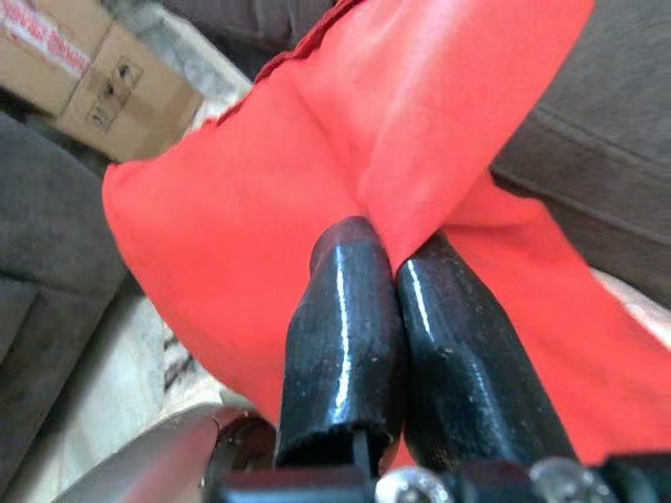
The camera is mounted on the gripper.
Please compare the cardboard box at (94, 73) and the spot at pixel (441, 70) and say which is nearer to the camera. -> The spot at pixel (441, 70)
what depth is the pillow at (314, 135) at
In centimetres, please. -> ~12.4 centimetres
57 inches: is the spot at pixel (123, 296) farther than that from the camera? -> No
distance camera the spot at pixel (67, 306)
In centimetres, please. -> ~79.7 centimetres
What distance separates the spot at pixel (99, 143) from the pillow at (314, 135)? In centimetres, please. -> ~92.0 centimetres
